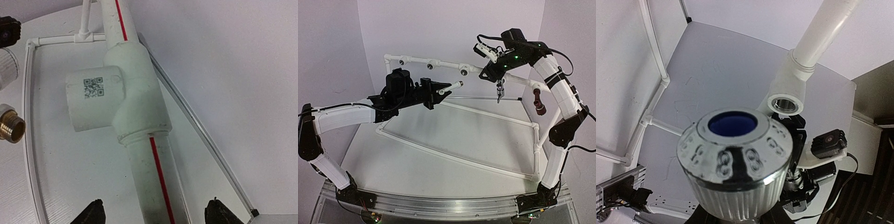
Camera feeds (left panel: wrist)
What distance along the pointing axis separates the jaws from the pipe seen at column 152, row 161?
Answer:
1.3 cm ahead.
